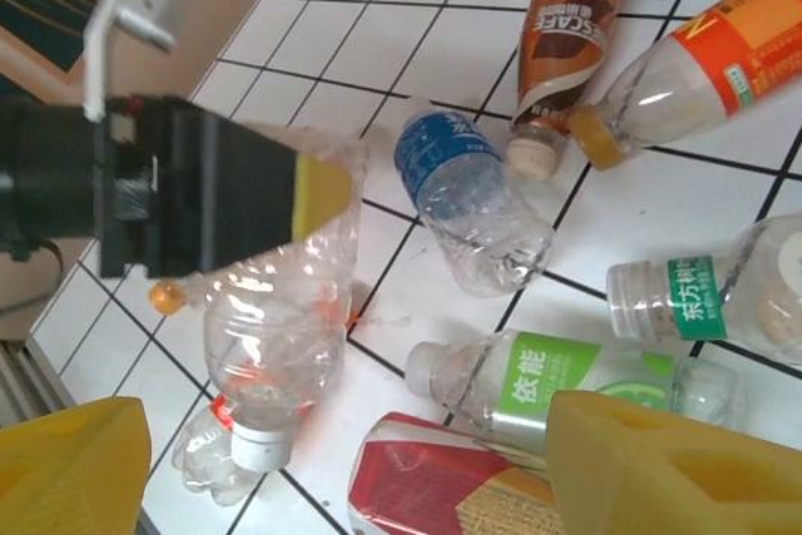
Q: Trimming one side off the image so that the white-capped bottle at [744, 294] is cut out, which side goes, the right or left?
A: Right
Q: Would sliding the orange cap at [590, 131] rightward in the image start closing the horizontal gap to the white-capped bottle at [744, 294]?
A: Yes
Q: If you slide a card upward over the picture from the bottom, which of the white-capped bottle at [744, 294] or the orange cap at [590, 131] disappears sooner?
A: The white-capped bottle
Q: If y grows downward from the top of the photo, does the orange cap at [590, 131] have a smaller y than the white-capped bottle at [744, 294]?
A: Yes
